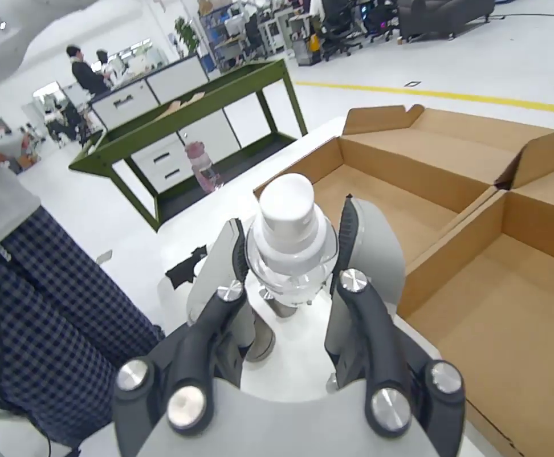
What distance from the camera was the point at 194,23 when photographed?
4.915 m

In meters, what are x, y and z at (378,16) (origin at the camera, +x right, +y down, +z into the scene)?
(1.362, -2.907, 3.444)

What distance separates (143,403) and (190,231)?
0.596 m

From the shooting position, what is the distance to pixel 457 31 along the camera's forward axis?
8.252 feet

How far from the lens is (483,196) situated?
28.8 centimetres

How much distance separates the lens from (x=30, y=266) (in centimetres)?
58.5

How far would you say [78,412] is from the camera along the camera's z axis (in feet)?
2.070

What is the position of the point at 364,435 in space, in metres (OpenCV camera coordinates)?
(0.017, 0.043, 0.053)

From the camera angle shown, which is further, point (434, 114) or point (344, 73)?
point (344, 73)

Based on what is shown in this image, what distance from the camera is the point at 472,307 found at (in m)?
0.274

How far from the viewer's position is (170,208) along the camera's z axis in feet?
3.887

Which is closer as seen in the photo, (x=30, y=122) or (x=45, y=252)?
(x=45, y=252)

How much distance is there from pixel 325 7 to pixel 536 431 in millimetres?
4642

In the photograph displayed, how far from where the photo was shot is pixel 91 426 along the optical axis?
0.659 m

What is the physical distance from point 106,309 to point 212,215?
38.4 cm

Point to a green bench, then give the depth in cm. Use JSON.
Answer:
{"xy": [185, 119], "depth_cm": 82.5}

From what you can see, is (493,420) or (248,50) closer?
(493,420)

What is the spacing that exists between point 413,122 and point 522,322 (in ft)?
1.604
